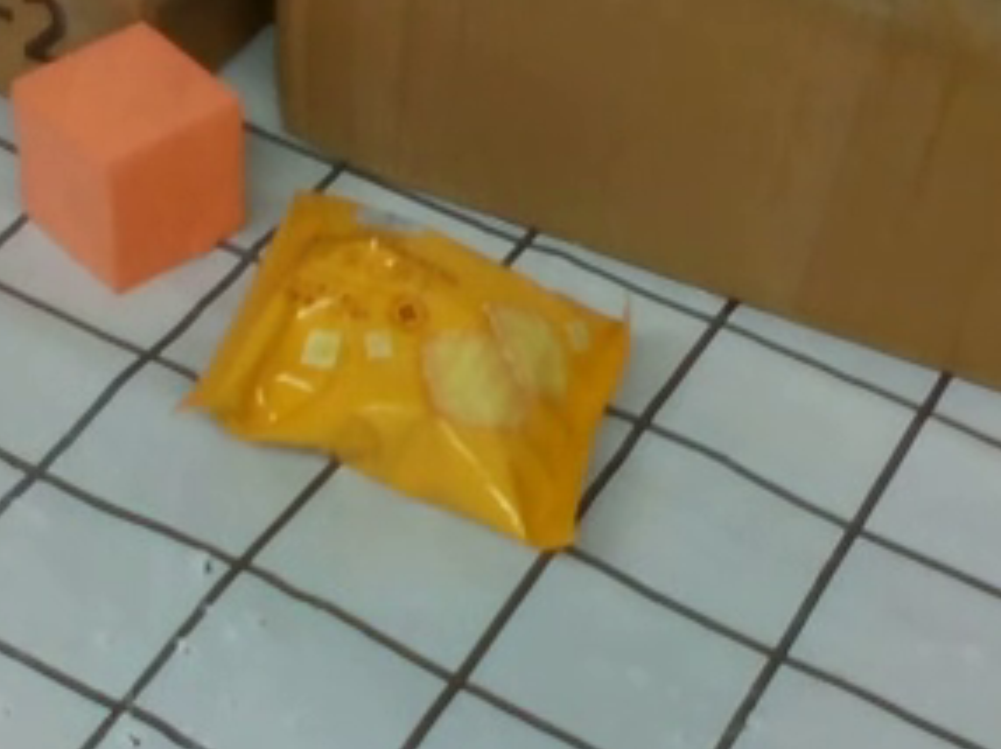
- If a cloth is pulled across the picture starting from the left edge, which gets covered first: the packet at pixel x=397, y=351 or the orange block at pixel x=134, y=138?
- the orange block
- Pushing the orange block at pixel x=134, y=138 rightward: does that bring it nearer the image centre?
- yes
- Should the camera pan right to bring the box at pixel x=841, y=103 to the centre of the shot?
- yes
